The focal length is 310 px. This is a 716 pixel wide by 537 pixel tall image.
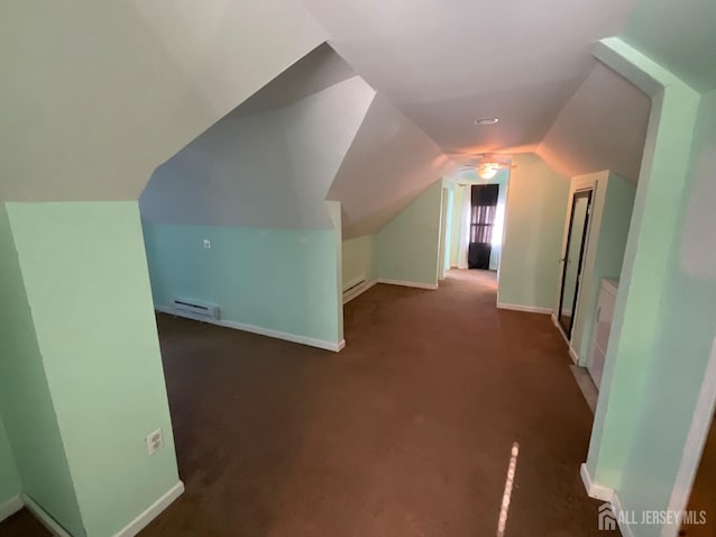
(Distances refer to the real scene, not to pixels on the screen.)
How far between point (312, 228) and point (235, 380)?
5.27 ft

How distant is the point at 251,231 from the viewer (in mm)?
3534

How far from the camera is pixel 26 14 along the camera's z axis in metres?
0.71

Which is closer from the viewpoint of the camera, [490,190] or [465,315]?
[465,315]

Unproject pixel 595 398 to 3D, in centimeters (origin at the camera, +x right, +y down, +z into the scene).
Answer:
(194, 106, 253)

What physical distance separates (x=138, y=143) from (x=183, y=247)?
3.18 metres

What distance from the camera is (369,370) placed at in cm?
299

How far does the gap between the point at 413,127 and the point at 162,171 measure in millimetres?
2398

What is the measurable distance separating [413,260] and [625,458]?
14.4 ft

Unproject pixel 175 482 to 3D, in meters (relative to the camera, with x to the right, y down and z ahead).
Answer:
(-1.00, 1.18, 1.71)

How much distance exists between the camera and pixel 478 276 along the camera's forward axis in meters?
6.74

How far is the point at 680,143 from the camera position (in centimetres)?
128

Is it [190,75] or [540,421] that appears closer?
[190,75]

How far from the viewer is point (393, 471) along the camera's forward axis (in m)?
1.88

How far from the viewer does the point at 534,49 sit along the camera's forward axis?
4.52ft

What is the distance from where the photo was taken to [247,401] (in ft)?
8.35

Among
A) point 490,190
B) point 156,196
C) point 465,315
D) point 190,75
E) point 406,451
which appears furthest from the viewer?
point 490,190

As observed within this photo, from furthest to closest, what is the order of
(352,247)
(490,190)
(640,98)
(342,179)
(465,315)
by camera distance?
(490,190), (352,247), (465,315), (342,179), (640,98)

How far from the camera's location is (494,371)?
2.96 m

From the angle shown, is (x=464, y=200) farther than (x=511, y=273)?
Yes

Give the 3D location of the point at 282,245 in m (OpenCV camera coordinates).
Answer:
(-0.83, -0.25, 3.40)

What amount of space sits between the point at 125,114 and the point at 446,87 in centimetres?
159

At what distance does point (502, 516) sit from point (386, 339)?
2111 mm
